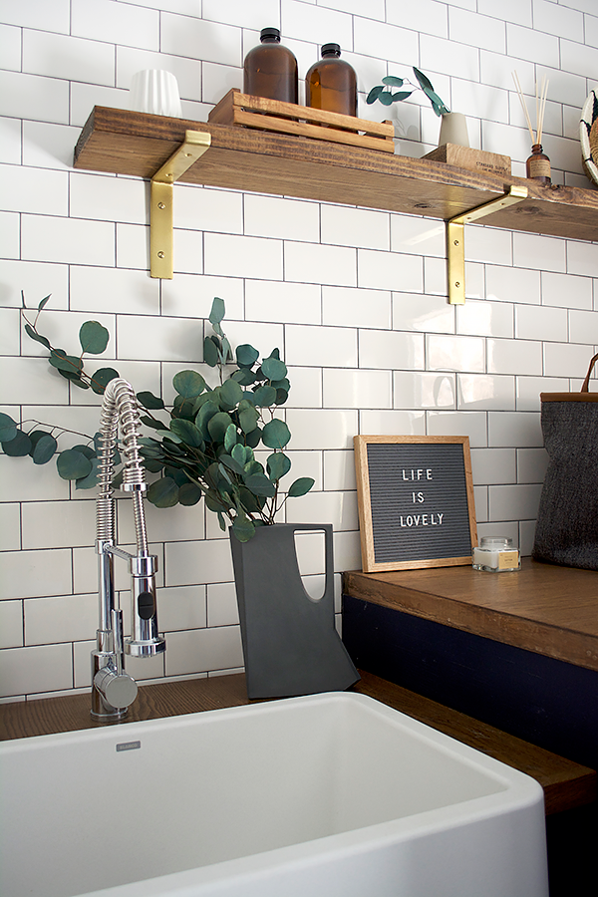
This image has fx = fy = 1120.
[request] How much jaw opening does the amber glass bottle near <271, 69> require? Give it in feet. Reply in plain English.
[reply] Probably around 0.3 feet.
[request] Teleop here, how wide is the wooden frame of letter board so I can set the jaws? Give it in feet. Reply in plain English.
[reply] 0.8 feet wide.
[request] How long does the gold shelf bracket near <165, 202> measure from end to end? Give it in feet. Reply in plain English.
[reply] Around 0.9 feet long.
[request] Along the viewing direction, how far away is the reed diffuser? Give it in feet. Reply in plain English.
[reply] It's 7.5 feet away.
